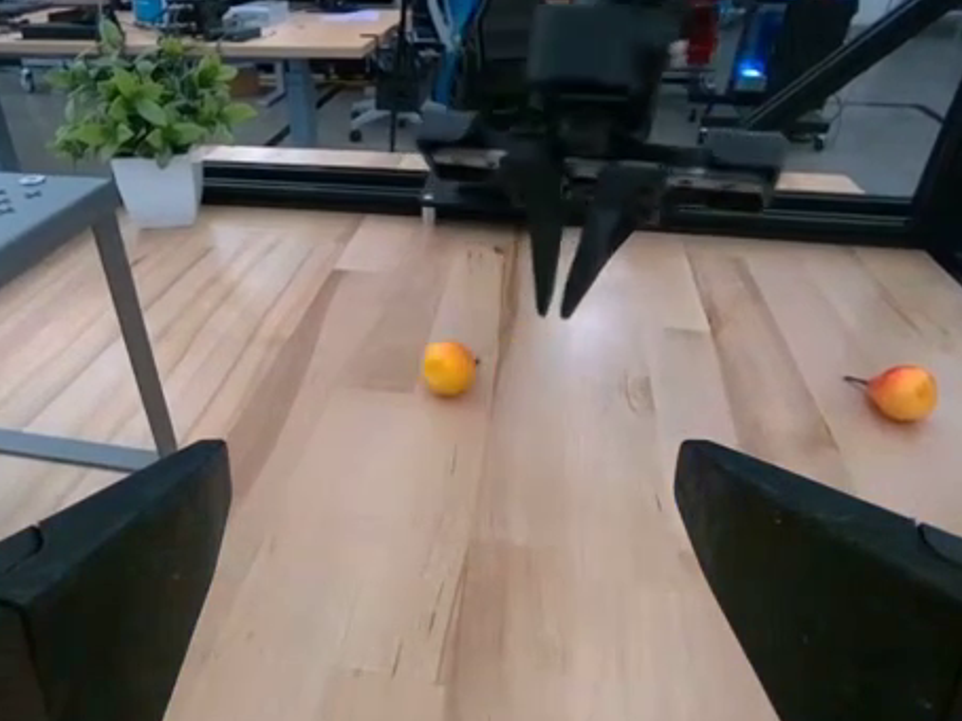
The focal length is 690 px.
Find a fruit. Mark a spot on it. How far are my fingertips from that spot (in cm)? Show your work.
Where the fingertips would meet: at (460, 477), depth: about 11.0 cm
Fruit: at (449, 360), depth: about 40.0 cm
Ahead = object depth - fingertip depth = 40.0 - 11.0 = 29.0 cm
Right of the fingertips: about 2.0 cm
Down from the fingertips: about -1.8 cm
Total distance = sqrt(ahead^2 + right^2 + down^2) = sqrt(29.0^2 + 2.0^2 + (-1.8)^2) = 29.1 cm
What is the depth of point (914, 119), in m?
3.727
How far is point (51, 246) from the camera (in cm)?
24.7
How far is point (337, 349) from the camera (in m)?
0.453
